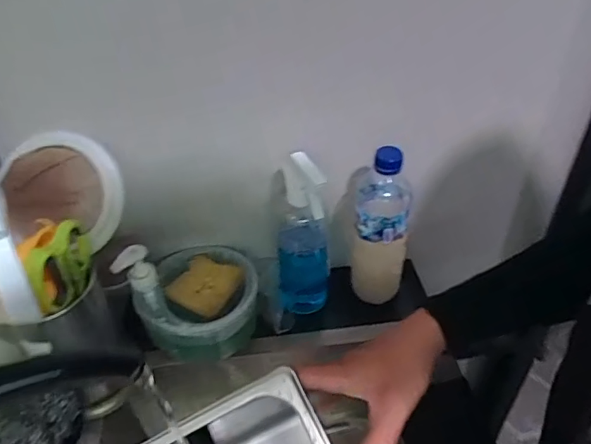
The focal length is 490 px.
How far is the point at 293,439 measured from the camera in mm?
564

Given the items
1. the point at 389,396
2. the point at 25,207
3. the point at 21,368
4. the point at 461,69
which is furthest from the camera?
the point at 461,69

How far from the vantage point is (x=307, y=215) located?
1.882 feet

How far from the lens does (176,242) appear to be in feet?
2.156

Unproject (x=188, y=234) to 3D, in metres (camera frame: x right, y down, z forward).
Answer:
(-0.142, 0.016, 0.650)

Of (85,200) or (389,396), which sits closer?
(389,396)

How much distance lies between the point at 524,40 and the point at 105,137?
1.584 feet

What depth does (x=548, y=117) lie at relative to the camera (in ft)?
2.118

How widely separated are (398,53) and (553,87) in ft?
0.729

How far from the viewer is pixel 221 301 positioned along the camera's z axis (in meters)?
0.612

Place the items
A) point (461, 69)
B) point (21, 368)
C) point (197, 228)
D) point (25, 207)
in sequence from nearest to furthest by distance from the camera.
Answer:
point (21, 368)
point (25, 207)
point (461, 69)
point (197, 228)

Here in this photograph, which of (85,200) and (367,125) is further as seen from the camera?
(367,125)

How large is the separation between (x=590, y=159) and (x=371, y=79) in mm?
311

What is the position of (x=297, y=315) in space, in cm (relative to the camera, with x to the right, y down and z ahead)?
(0.2, 12.4, 65.2)

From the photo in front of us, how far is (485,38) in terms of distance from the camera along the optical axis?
22.07 inches

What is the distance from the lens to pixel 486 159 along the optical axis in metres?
0.666

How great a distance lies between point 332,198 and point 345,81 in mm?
168

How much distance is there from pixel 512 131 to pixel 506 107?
1.46 inches

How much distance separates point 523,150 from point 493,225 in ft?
0.380

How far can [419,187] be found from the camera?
67.3cm

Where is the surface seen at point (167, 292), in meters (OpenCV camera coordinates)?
(-0.160, 0.088, 0.612)

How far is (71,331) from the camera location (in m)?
0.539

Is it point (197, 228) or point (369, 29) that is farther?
point (197, 228)
